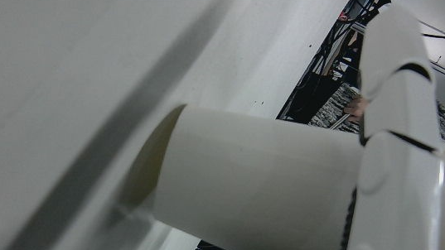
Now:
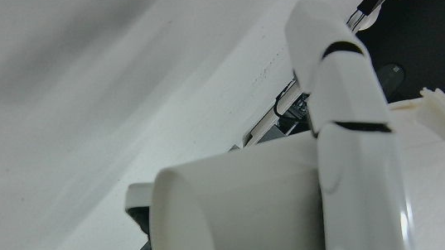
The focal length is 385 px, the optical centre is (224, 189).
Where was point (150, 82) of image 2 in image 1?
out of view
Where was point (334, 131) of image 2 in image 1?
moved
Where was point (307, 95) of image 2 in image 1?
on the gripper
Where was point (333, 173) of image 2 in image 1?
moved
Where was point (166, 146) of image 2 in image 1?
out of view
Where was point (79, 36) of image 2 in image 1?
out of view
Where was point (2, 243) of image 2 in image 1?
out of view
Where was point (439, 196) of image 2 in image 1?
out of view
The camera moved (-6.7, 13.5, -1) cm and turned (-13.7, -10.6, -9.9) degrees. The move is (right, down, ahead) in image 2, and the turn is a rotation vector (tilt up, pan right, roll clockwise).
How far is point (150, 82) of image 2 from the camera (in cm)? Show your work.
Same point in image 1: out of view, so can't triangulate
Estimated depth ~ 20.5 cm
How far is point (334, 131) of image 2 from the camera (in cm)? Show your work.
Same point in image 1: it moved, so can't triangulate
Estimated depth ~ 9.4 cm
